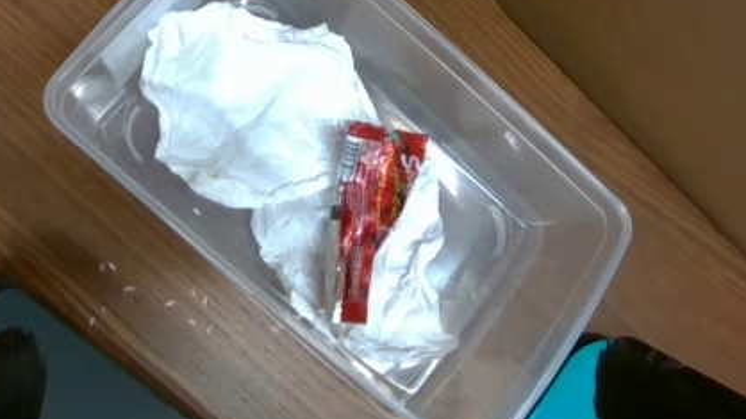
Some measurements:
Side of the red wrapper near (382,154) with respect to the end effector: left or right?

Right, that's it.

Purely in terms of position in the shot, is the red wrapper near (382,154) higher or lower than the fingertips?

In the shot, the red wrapper near (382,154) appears higher than the fingertips.

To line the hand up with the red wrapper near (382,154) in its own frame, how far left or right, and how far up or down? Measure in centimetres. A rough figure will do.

Shift 4cm to the right and 10cm down.

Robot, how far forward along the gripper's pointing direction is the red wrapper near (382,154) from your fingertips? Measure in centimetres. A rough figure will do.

Approx. 29cm.

